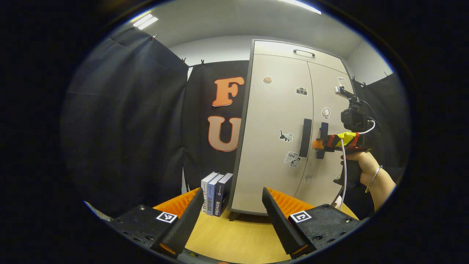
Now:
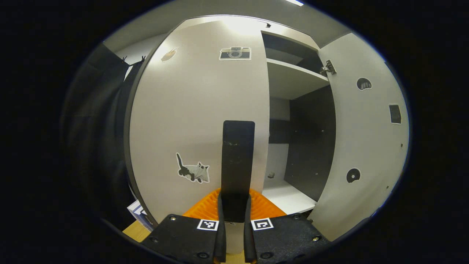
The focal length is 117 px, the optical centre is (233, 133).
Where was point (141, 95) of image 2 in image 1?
[256, 99]
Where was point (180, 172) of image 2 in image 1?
[279, 138]
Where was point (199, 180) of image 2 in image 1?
[287, 142]
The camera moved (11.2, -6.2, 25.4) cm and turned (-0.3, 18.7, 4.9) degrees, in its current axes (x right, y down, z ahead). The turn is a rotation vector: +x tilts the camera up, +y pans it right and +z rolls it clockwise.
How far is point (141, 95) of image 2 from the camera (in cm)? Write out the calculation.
In image 1: (256, 99)
Lens distortion: too large to triangulate
Depth by eye: about 16.4 cm
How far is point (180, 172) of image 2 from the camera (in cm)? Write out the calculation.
In image 1: (279, 138)
Lens distortion: too large to triangulate
Depth by eye: about 16.4 cm
